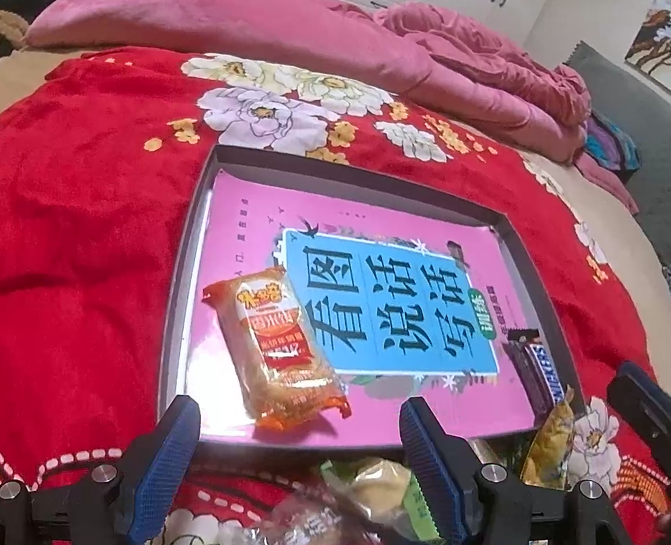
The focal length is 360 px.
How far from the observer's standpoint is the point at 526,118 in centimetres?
72.3

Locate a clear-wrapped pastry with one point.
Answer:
(304,535)

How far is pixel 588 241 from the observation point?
0.482m

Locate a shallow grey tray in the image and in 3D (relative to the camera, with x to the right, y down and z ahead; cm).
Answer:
(534, 283), at (19.5, 0.6, 31.0)

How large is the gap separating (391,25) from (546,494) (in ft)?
3.542

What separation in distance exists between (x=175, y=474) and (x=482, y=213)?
14.14 inches

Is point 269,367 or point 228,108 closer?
point 269,367

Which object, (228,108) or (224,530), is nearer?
(224,530)

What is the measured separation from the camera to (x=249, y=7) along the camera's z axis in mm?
488

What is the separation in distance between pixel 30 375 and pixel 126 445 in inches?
2.79

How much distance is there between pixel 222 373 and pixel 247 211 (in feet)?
0.433

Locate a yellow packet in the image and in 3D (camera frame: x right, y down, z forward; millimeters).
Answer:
(548, 449), at (137, 105, 173)

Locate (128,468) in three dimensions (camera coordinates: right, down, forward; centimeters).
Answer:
(-5.0, 4.7, 6.6)

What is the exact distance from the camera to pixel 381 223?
0.311m

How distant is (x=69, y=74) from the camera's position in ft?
0.991

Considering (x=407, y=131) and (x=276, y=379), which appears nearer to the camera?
(x=276, y=379)

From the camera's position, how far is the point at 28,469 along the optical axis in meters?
0.101

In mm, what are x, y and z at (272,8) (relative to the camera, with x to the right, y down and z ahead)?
(-99, -485, 509)

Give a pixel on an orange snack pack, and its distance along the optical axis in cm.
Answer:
(278, 351), 17.3 cm

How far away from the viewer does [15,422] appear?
0.111 m

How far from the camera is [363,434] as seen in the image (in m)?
0.186
